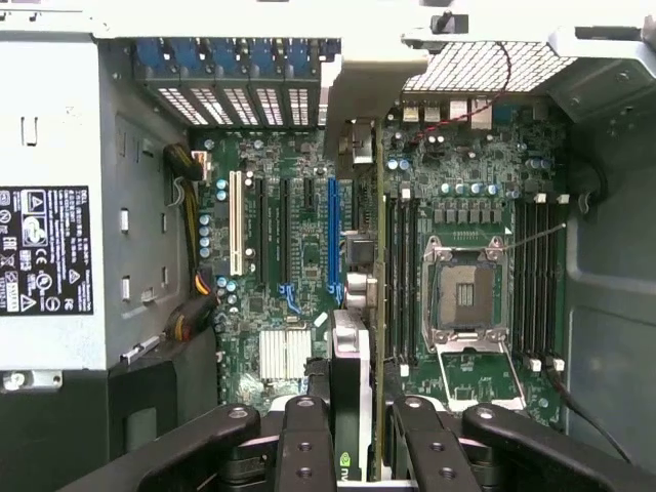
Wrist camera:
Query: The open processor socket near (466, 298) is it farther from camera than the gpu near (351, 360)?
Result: Yes.
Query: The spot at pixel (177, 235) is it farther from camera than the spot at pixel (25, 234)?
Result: Yes.
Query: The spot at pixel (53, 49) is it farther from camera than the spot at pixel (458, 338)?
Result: No.
